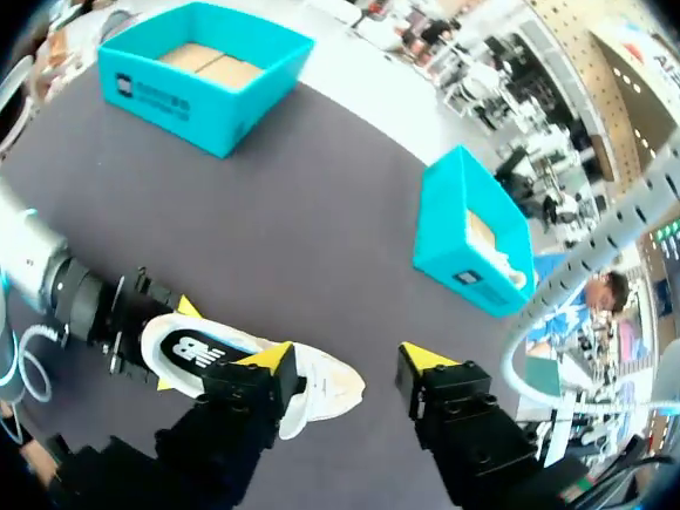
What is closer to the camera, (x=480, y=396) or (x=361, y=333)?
(x=480, y=396)

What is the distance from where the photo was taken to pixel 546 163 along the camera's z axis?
12.628ft

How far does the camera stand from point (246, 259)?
34.1 centimetres

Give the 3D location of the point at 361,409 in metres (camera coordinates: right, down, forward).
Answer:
(0.034, 0.254, 0.348)

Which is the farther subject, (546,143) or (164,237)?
(546,143)

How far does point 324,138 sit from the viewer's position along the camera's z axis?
48.5 centimetres

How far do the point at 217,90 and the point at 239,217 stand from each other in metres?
0.192

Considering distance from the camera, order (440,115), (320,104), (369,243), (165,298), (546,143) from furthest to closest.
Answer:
1. (546,143)
2. (440,115)
3. (320,104)
4. (369,243)
5. (165,298)

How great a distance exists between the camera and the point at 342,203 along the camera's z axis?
45.4cm

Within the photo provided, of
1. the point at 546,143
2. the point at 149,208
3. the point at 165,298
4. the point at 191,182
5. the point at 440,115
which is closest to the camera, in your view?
the point at 165,298

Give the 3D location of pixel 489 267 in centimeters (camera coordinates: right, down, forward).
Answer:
(28.6, 2.5, 41.2)

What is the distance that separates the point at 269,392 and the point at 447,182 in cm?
54.0

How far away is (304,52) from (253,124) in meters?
0.179

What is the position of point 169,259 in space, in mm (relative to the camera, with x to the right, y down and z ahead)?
(-237, 7, 284)

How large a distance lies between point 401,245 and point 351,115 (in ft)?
1.166

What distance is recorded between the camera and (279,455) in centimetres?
26.4

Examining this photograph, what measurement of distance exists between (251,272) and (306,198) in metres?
0.163

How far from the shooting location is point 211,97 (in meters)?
0.251

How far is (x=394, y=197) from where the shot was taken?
1.739 ft

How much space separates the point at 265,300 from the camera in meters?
0.337

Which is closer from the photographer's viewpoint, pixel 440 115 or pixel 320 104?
pixel 320 104

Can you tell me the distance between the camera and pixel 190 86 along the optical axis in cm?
23.3

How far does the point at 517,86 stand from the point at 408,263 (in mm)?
6235
